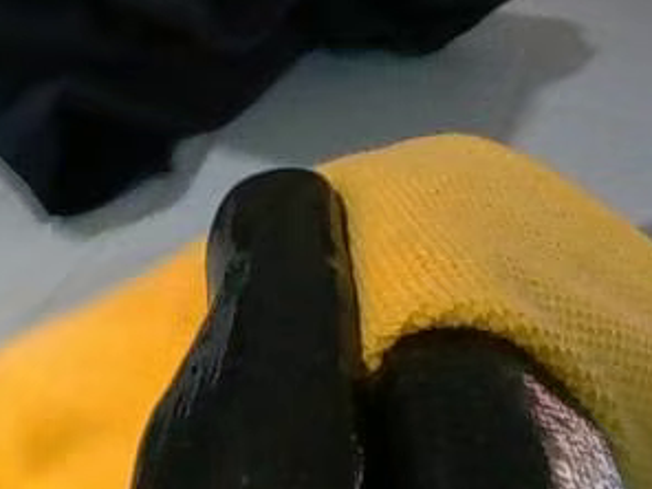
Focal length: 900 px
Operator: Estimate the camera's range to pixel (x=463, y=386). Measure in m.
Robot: 0.064 m
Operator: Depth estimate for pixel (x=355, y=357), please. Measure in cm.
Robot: 6.7 cm
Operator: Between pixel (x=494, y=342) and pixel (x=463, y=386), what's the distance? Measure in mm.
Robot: 7 mm
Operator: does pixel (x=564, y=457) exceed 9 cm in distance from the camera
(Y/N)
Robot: N
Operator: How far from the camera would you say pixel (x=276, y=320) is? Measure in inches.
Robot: 2.6 in
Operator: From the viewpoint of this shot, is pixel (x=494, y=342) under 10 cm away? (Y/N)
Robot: Y
